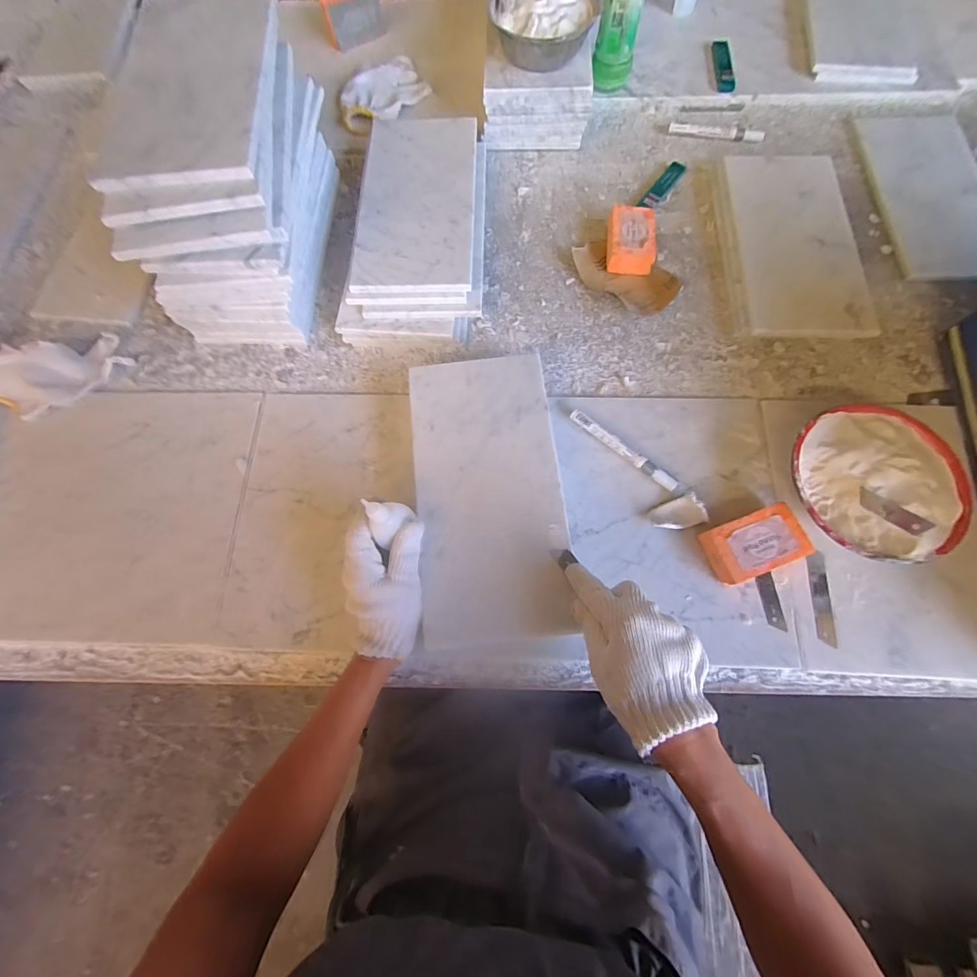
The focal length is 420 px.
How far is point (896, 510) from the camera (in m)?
0.40
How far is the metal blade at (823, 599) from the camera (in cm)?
45.1
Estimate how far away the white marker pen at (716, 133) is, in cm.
65.6
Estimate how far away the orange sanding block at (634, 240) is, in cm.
58.7
